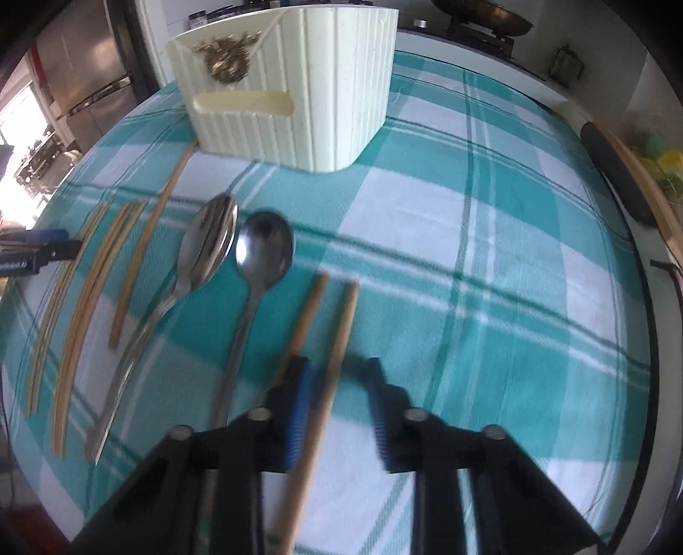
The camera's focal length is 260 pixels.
Give me the direct distance from the cream ribbed utensil holder seen at (290, 86) to the chopstick seen at (341, 349). In cm, please. -> 15.5 centimetres
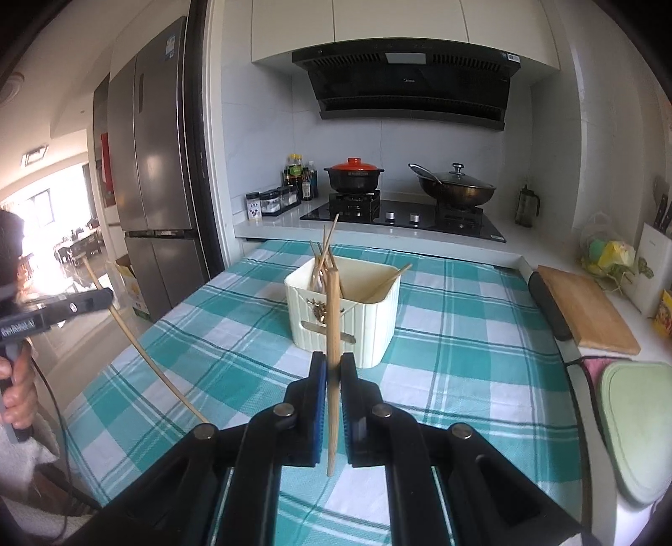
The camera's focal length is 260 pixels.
Give me the direct distance from the box seen at (370, 319) to the steel fridge seen at (156, 168). In cm, please. -> 117.6 centimetres
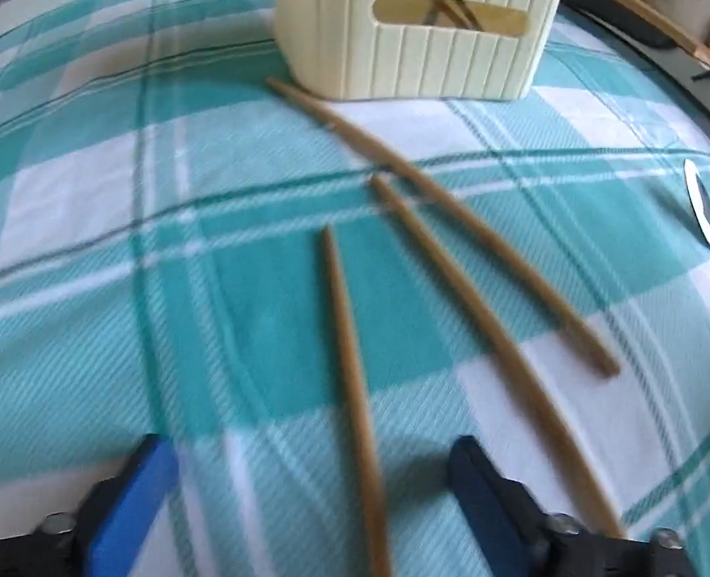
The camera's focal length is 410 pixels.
Give me the direct distance from the checked counter seen at (46, 290) to point (231, 431). In cm, please. -> 10.1 centimetres
